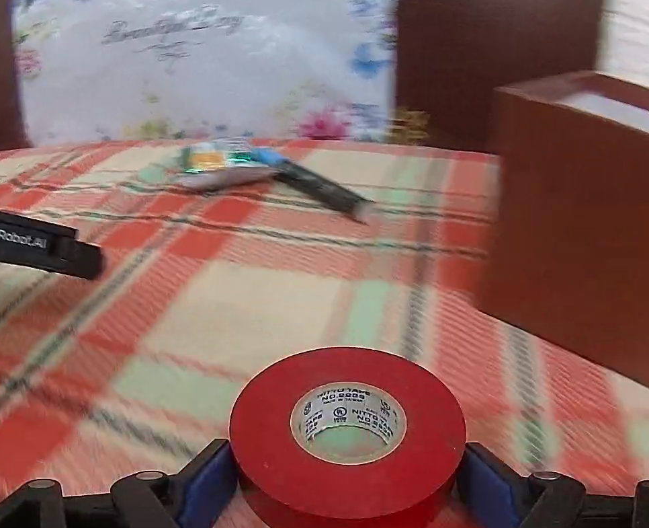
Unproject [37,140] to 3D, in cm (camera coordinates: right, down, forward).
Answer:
(-37.4, -17.3, 56.5)

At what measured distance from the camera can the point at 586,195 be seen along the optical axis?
0.17 m

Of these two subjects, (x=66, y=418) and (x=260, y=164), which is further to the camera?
(x=260, y=164)

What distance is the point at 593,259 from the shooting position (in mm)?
179

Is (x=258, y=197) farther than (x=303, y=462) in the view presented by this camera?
Yes

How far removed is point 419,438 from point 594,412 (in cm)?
9.0

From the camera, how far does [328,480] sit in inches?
4.20

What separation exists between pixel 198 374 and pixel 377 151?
300mm

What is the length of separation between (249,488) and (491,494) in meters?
0.06

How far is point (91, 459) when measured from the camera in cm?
14.1

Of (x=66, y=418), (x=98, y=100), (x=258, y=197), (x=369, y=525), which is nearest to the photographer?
(x=369, y=525)

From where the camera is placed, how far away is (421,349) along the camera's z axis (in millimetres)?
196

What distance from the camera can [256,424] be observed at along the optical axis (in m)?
0.12

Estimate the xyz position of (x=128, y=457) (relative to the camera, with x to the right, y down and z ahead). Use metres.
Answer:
(-0.064, 0.060, 0.143)

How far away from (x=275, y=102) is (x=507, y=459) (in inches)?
16.79

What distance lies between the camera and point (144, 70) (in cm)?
49.7

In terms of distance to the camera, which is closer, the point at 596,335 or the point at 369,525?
the point at 369,525

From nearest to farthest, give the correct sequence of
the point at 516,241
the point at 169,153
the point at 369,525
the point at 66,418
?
the point at 369,525, the point at 66,418, the point at 516,241, the point at 169,153

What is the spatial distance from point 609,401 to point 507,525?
0.11 metres

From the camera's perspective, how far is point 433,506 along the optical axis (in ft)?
0.35

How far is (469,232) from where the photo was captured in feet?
0.97

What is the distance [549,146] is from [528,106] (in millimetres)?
17

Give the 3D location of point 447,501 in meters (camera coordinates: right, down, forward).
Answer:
(0.031, 0.059, 0.113)
